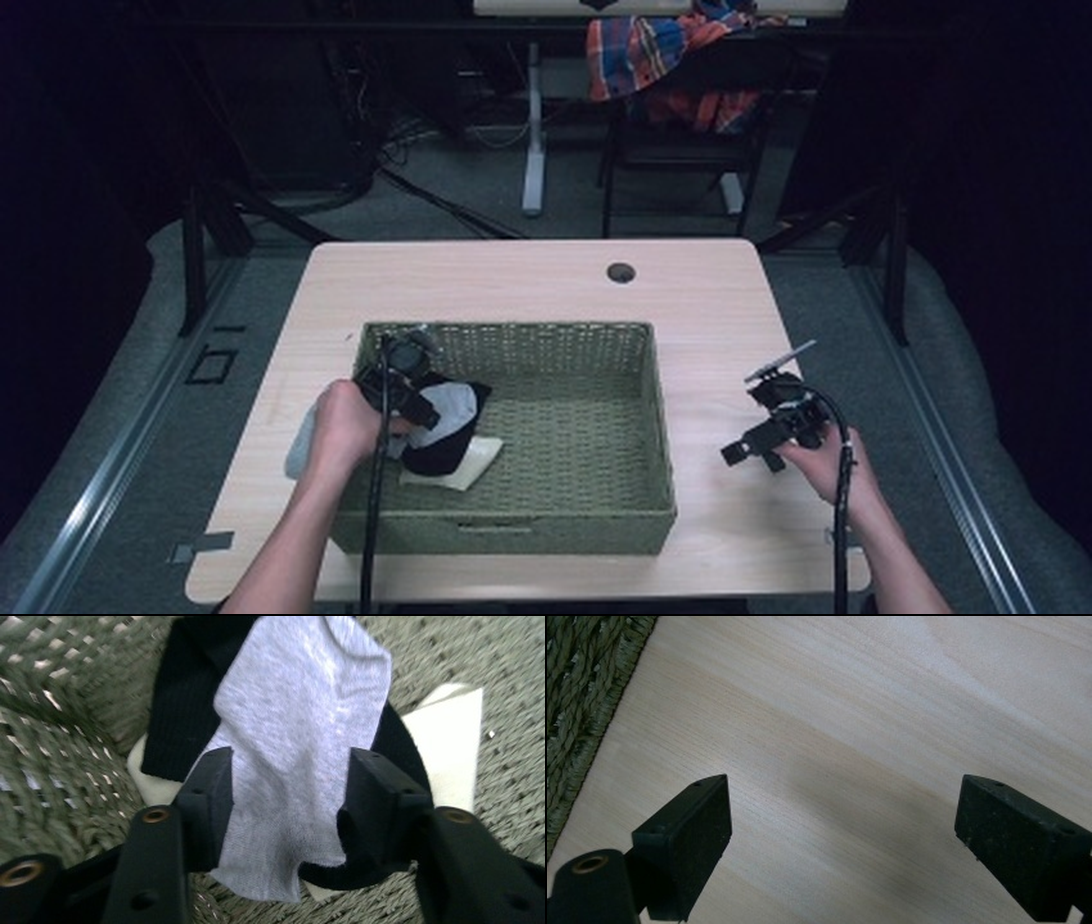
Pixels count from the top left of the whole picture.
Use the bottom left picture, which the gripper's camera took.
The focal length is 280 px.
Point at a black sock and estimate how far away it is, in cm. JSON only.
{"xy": [179, 699], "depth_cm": 13.2}
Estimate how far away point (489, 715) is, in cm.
15.7
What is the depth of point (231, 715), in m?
0.11
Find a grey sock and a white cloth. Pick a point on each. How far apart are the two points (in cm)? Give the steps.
Grey sock: pixel (302, 713), depth ≈ 11.5 cm
White cloth: pixel (450, 737), depth ≈ 14.0 cm
Difference in the image plane ≈ 7.8 cm
Depth difference = 14.0 − 11.5 = 2.5 cm
Straight-line distance = √(difference in the image plane² + depth difference²) = √(7.8² + 2.5²) = 8.2 cm
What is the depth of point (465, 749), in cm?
14.1
